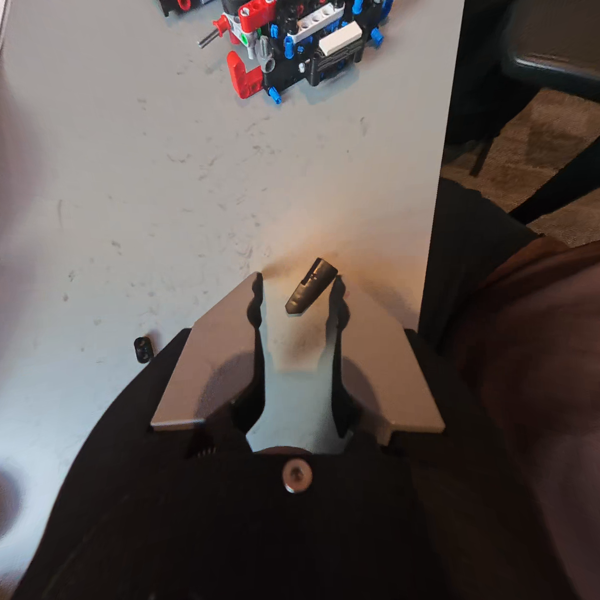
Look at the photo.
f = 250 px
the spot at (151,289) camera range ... 15.3 cm
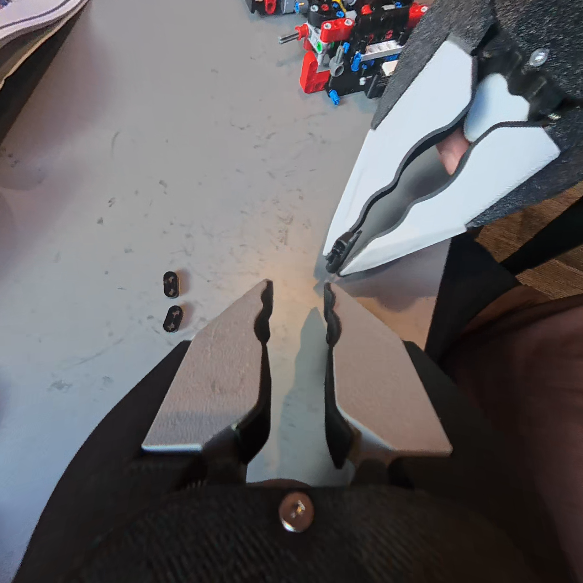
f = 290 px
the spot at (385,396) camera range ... 7.3 cm
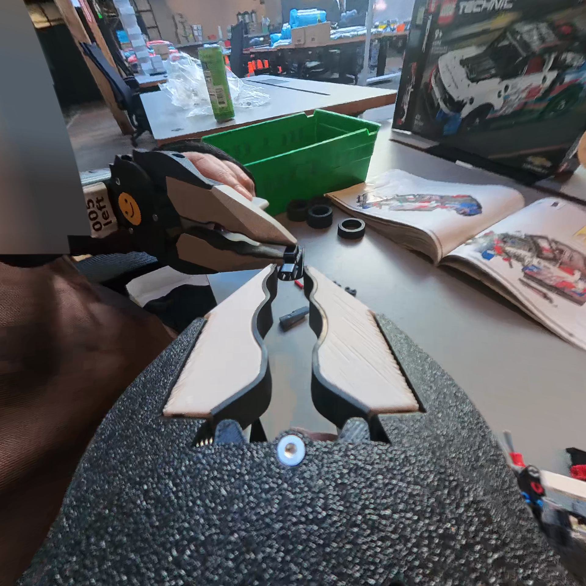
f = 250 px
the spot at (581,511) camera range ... 13.8 cm
